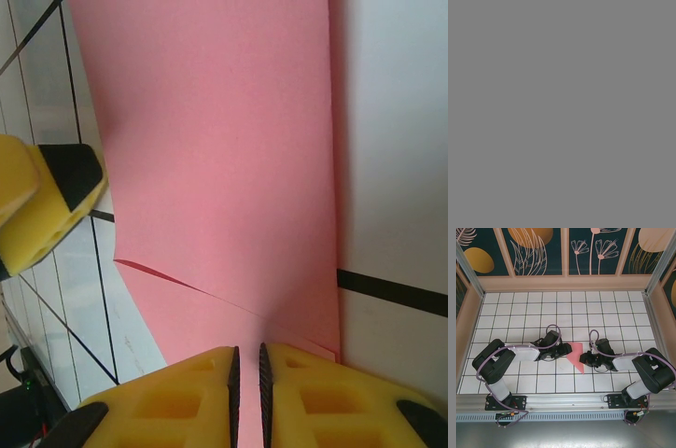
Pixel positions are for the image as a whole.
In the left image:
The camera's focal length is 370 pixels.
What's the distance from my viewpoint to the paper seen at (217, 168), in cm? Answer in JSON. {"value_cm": 9.5}
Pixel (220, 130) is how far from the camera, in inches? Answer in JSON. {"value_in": 3.6}
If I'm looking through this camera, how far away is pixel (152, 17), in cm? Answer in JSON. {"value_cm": 10.7}
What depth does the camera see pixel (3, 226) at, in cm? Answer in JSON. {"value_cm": 15.3}
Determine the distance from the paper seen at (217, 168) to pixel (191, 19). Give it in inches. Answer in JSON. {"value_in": 1.5}
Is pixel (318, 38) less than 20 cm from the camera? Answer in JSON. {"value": true}
